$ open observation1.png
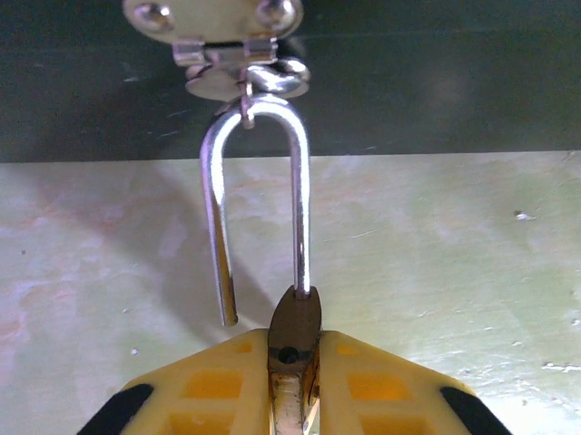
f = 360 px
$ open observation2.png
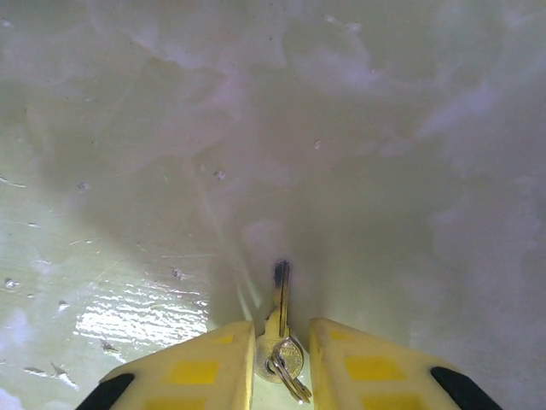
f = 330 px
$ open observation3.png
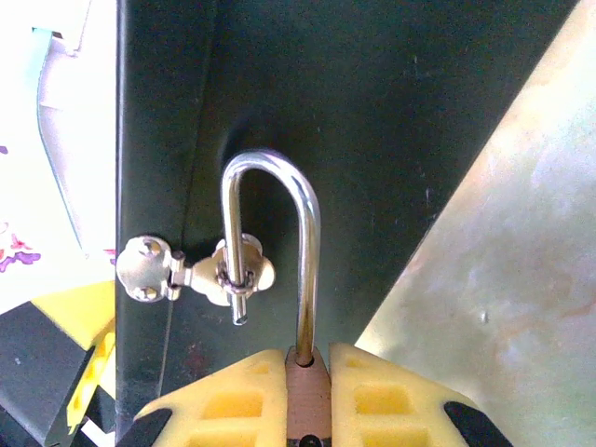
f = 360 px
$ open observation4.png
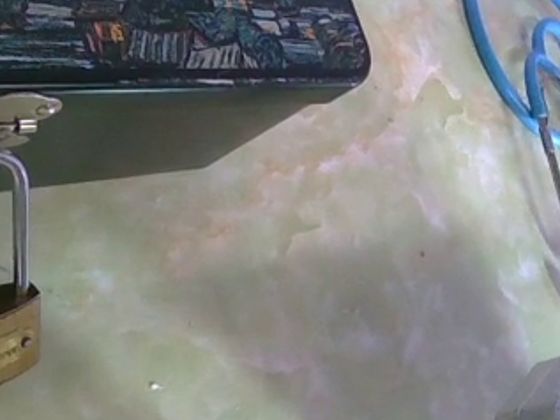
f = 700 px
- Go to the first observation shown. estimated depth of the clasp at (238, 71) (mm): 65
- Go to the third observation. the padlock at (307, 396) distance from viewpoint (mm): 75
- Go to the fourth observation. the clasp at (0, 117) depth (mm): 146
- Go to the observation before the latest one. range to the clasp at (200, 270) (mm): 88
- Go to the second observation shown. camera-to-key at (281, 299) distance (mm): 95
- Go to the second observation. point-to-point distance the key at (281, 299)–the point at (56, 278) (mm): 70
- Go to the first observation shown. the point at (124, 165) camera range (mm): 128
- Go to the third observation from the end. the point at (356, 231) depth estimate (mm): 93
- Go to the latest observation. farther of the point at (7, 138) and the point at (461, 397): point at (461, 397)
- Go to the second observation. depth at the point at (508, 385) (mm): 89
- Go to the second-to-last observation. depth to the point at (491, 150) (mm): 92
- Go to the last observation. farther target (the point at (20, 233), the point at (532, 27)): point at (532, 27)
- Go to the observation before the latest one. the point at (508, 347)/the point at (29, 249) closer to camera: point at (508, 347)
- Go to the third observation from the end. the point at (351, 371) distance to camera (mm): 65
